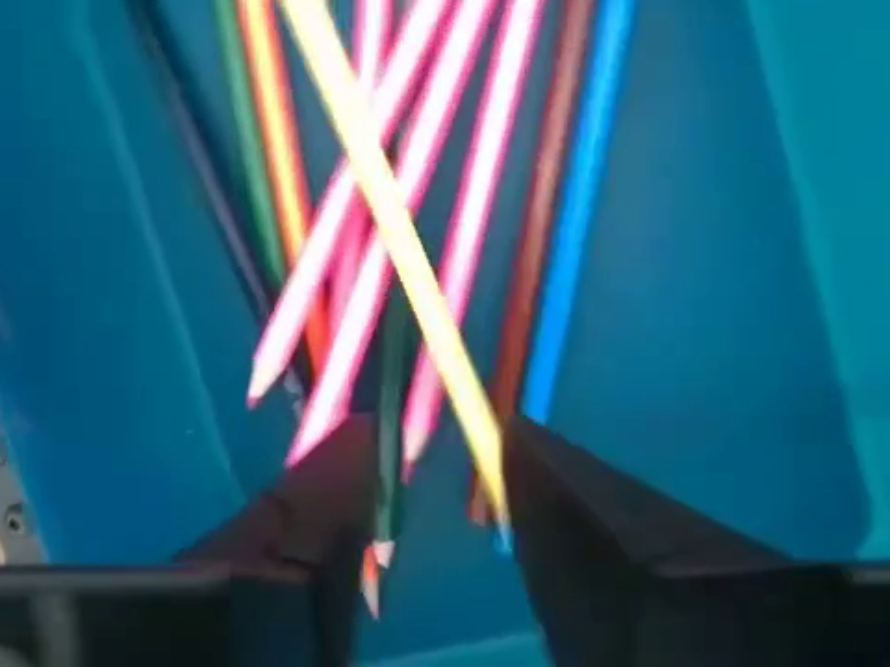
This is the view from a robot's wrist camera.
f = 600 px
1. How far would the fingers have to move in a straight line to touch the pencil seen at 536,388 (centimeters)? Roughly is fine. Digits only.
6
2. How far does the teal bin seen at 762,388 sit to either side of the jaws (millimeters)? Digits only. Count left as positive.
-89
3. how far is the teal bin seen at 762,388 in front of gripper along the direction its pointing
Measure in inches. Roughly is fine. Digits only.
2
